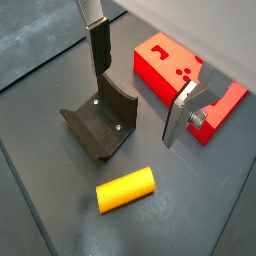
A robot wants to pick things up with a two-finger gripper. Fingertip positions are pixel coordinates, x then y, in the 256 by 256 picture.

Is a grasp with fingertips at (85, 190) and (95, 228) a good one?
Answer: No

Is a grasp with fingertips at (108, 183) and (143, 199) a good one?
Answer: No

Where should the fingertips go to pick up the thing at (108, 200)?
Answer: [[121, 172], [130, 211]]

